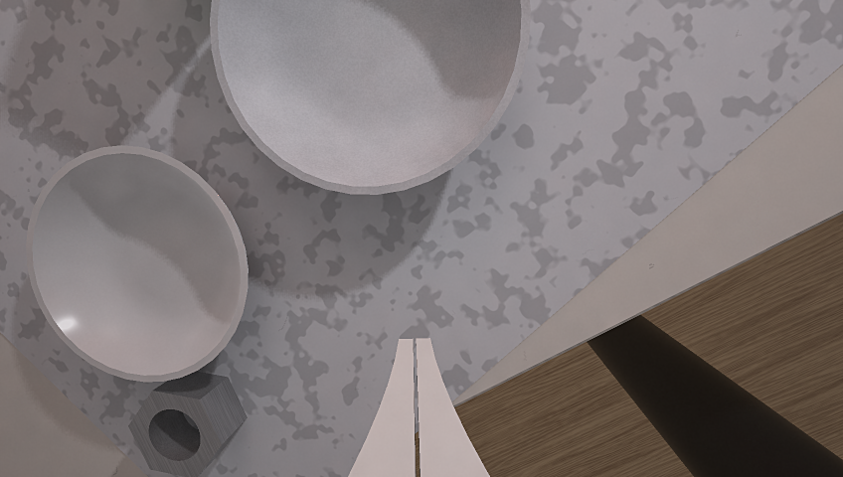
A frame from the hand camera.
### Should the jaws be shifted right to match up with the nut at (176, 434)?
no

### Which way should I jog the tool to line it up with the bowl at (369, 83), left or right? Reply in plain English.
In this image, the bowl at (369, 83) sits on the gripper's left.

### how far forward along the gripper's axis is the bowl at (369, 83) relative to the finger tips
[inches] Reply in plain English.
The axial distance from the jaws to the bowl at (369, 83) is 2.4 in.

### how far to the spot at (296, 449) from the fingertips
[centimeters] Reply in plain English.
Straight-line range from the fingertips to the spot at (296, 449): 10.4 cm.

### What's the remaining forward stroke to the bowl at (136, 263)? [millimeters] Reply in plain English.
For the fingertips to be even with the bowl at (136, 263), the arm must advance 61 mm.

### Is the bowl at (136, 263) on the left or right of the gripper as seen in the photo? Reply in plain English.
To bring the tool in line with the bowl at (136, 263), nudge it left.

